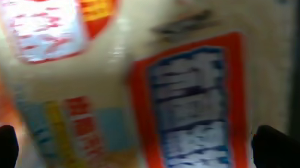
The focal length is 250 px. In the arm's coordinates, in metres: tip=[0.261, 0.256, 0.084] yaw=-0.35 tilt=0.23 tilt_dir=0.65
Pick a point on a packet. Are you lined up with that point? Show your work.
Packet: at (115, 52)
Where the gripper would land: (130, 139)
Offset right in the image ≈ -0.006 m
Offset up in the image ≈ 0.037 m
Image right, in the arm's axes = (cos(yaw), sin(yaw)) = (cos(-0.35), sin(-0.35)) = (0.939, -0.343)
Image up, in the arm's axes = (-sin(yaw), cos(yaw)) = (0.343, 0.939)
Move = offset right × image right + offset up × image up = -0.006 × (0.939, -0.343) + 0.037 × (0.343, 0.939) = (0.007, 0.037) m
Target = tip + move = (0.261, 0.256) + (0.007, 0.037) = (0.268, 0.293) m
Length of the move = √(0.007² + 0.037²) = 0.038 m
Lined up (within 0.02 m)? 0.038 ≥ 0.02, so no
